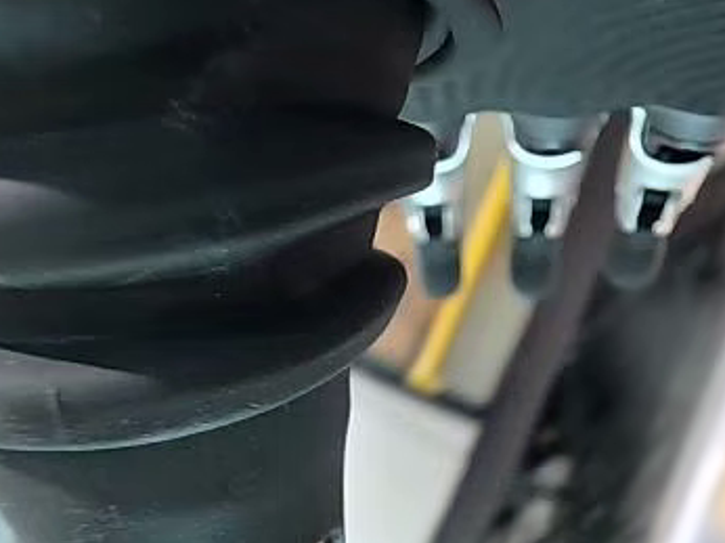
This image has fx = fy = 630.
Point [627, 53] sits 3 inches from the camera.
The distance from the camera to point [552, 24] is 3 inches.
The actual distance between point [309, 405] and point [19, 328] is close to 1 inch.
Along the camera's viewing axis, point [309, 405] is 3 inches out.
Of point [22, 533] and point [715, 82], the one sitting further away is point [715, 82].
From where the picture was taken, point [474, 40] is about 3 inches away.
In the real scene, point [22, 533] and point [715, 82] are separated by 4 inches, point to point.
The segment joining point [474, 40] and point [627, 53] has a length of 1 inch.
